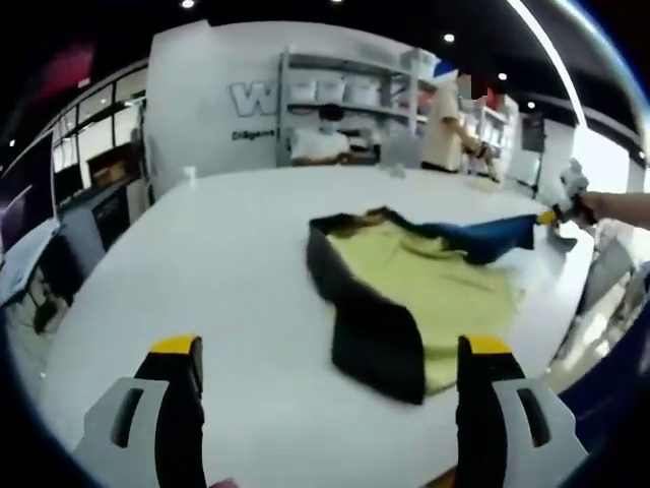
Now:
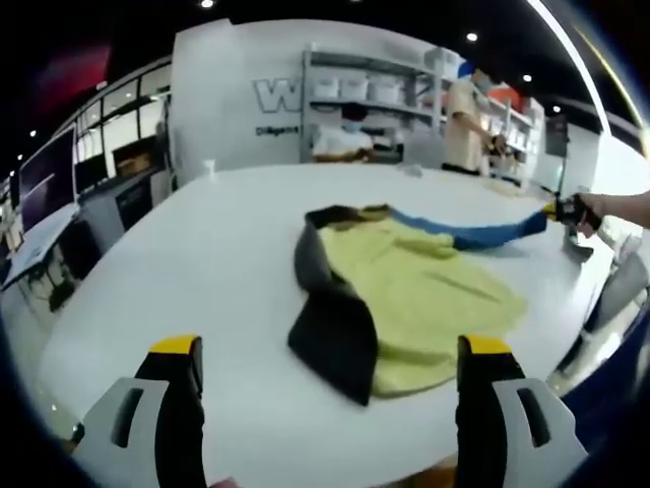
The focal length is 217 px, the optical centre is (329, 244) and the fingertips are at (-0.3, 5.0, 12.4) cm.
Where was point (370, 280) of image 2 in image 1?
[389, 283]
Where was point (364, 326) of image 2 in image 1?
[407, 331]
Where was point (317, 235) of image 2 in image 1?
[328, 242]
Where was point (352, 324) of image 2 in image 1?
[394, 330]
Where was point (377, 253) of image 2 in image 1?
[387, 257]
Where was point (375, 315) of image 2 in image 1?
[416, 319]
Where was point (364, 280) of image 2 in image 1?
[384, 283]
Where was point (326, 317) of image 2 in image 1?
[362, 327]
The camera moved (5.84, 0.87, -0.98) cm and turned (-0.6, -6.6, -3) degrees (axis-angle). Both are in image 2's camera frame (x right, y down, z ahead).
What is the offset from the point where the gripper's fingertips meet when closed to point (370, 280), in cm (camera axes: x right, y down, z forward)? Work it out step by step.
In image 1: (389, 283)
Lens distortion: small
Corrected for the turn = (389, 283) rotated by (0.6, 6.6, 3) degrees = (415, 286)
Shift in x = 415 − 370 = 45 px
Pixels from centre = 415 − 329 = 86 px
Depth = (focal length × move right − pixels from centre × move ahead) / shift = (217 × 5.84 − 86 × (-0.98)) / 45 = (1267.28 − (-84.28)) / 45 = 1351.56 / 45 = 30.0 cm
Right of the camera = (x − centre x) × depth / focal length = (370 − 329) × 30.0 / 217 = 5.7 cm
Down from the camera = (y − centre y) × depth / focal length = (280 − 244) × 30.0 / 217 = 5.0 cm
From the fingertips = (right, down, depth) − fingertips = (5.7, 5.0, 30.0) − (-0.3, 5.0, 12.4) = (6.0, 0.0, 17.6) cm
If I closed now, would that point be between the fingertips? no
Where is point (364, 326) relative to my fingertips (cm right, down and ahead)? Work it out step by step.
In image 1: (407, 331)
Lens distortion: too large to triangulate
Depth ≈ 20.0 cm
Right of the camera ≈ 3.4 cm
Down from the camera ≈ 8.1 cm
From the fingertips = (right, down, depth) − fingertips = (3.4, 8.1, 20.0) − (-0.3, 5.0, 12.4) = (3.7, 3.1, 7.6) cm
If I closed now, would that point be between the fingertips? no
